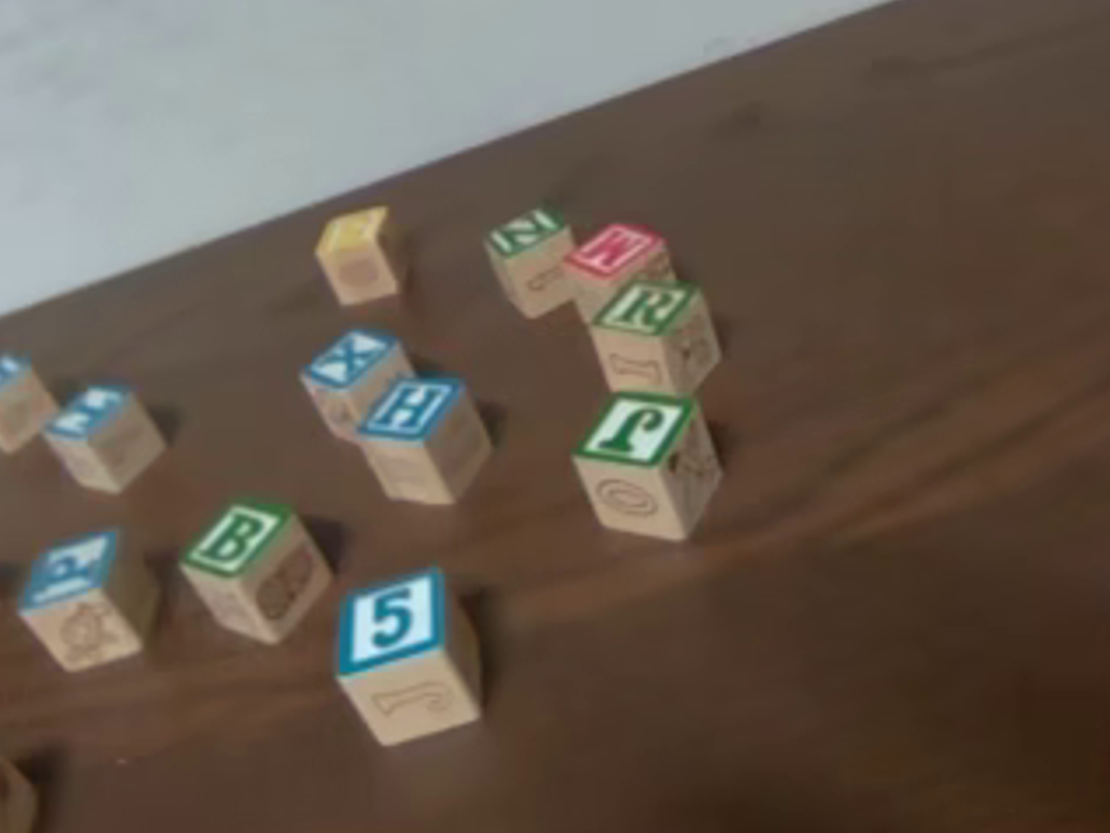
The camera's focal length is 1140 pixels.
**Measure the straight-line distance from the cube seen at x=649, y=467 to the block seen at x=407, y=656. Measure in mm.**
84 millimeters

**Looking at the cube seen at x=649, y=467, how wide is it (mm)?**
42 millimeters

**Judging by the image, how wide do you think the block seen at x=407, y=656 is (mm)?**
38 millimeters

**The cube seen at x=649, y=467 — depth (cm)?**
32.1 centimeters

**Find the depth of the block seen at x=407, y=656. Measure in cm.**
29.1 centimeters

